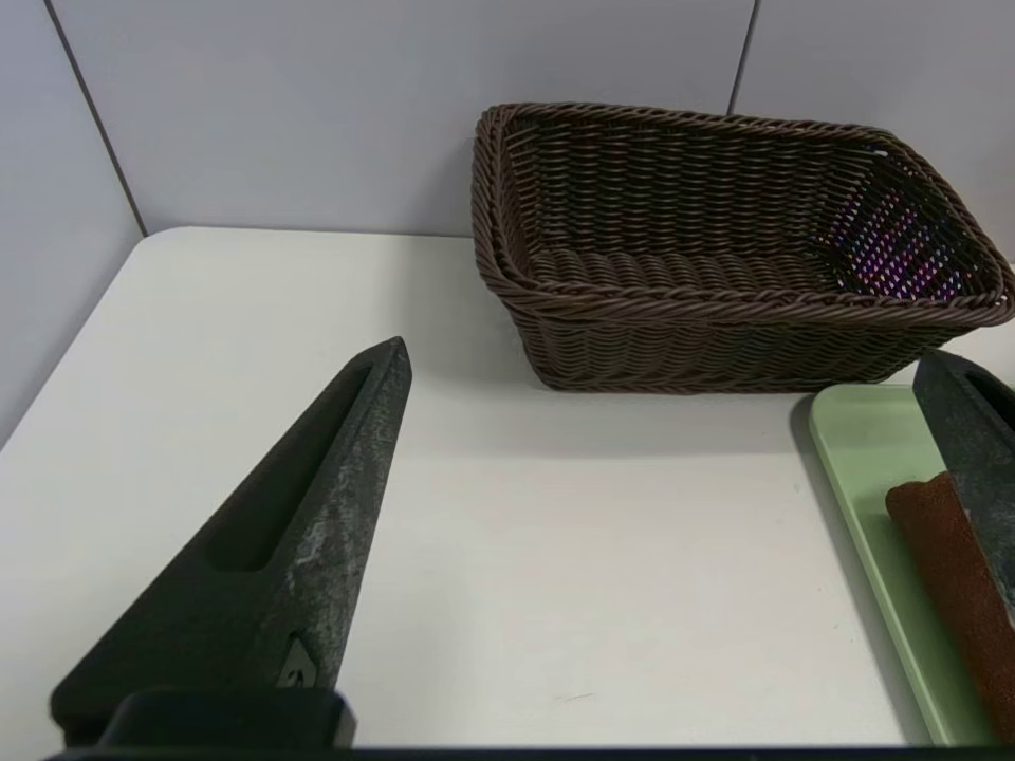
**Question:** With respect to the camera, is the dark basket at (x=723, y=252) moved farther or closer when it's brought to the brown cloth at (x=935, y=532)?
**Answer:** closer

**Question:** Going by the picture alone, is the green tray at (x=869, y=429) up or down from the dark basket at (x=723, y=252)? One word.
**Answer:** down

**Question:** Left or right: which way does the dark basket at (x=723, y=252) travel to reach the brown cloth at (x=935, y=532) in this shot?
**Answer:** right

